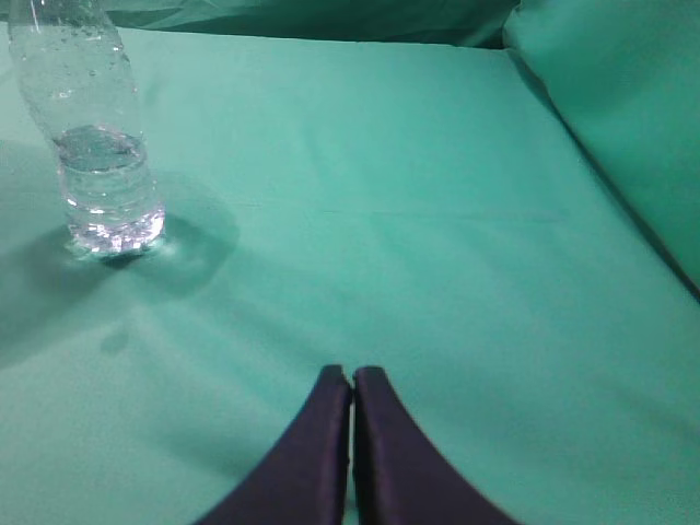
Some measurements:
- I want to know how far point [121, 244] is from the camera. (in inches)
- I'd say 12.9 in.
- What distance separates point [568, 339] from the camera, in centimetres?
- Maybe 29.7 cm.
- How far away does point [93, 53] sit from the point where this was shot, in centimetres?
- Close to 25.0 cm.
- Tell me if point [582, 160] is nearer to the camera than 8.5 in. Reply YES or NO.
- NO
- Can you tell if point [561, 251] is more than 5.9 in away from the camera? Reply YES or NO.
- YES
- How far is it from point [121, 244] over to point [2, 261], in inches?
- About 2.9 in, straight-line.
